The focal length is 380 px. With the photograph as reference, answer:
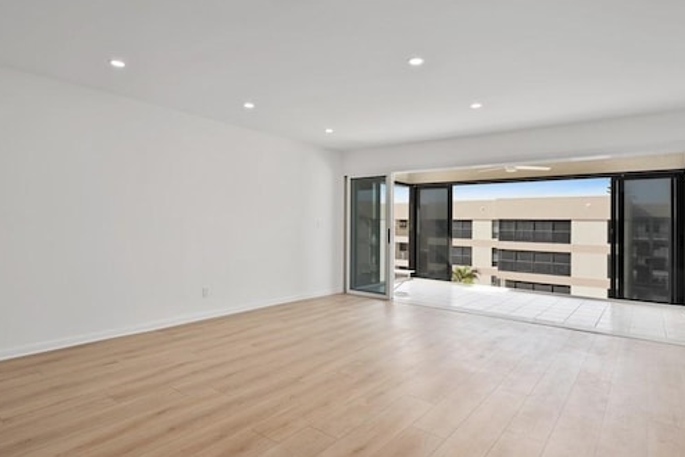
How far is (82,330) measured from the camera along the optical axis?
13.0 feet

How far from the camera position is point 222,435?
2.26 meters

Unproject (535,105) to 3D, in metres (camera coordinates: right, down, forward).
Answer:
(2.10, -1.33, 4.05)

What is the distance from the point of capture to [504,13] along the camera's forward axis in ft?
7.72

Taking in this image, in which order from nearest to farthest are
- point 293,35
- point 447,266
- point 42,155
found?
1. point 293,35
2. point 42,155
3. point 447,266

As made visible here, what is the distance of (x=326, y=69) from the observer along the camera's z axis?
10.9 ft

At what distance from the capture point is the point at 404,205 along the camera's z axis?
8.98 meters

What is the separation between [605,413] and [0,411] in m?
3.93

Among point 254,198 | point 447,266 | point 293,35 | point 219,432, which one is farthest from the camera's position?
point 447,266

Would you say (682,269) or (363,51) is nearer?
(363,51)

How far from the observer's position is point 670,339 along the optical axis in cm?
403

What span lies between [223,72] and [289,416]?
9.40 feet

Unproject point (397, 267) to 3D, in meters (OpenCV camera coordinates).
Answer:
(1.34, 0.95, 9.23)

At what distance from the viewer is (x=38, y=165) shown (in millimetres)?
3663

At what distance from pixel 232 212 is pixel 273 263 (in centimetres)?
106

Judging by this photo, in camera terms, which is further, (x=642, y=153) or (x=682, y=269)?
(x=682, y=269)

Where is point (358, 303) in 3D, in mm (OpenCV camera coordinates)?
(262, 1192, 6064)

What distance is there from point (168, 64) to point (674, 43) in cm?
391

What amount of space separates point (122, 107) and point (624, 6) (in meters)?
4.50

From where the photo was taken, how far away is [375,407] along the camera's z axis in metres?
2.58

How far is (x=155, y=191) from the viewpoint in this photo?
450 cm

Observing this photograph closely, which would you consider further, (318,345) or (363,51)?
(318,345)

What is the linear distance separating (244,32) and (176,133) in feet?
7.70
